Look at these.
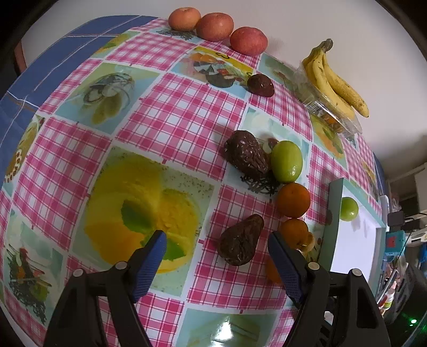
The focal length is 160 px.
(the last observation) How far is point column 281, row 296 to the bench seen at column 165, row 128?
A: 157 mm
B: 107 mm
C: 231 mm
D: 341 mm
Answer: C
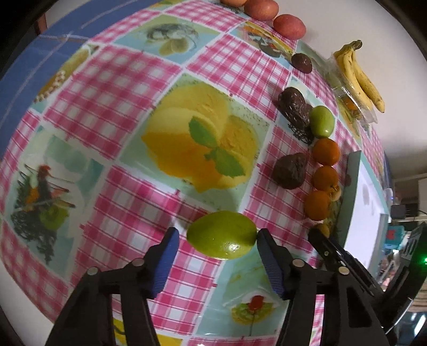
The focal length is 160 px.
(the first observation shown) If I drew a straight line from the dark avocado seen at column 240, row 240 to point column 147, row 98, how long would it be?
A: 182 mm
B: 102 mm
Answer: A
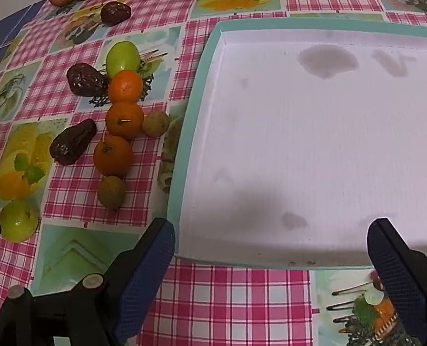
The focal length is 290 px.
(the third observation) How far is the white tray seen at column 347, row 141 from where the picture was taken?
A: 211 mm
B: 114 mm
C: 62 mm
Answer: A
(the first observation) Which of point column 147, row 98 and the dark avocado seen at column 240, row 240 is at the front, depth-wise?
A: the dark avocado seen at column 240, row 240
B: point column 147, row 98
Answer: A
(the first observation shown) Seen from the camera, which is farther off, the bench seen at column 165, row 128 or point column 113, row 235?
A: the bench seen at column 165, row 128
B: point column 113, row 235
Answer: A
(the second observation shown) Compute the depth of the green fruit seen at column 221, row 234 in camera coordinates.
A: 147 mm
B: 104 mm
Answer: B
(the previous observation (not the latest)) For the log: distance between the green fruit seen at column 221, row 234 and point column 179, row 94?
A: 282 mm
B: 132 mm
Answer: B
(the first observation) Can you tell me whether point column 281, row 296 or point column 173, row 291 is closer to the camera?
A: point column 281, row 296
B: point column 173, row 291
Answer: B
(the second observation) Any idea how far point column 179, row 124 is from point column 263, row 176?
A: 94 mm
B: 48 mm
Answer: A
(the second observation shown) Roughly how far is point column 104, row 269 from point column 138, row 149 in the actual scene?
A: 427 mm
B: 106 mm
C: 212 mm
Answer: B
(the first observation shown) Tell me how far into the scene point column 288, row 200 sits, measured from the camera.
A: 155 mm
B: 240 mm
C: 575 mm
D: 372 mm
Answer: A
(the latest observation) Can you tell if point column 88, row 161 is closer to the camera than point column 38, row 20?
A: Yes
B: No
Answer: A
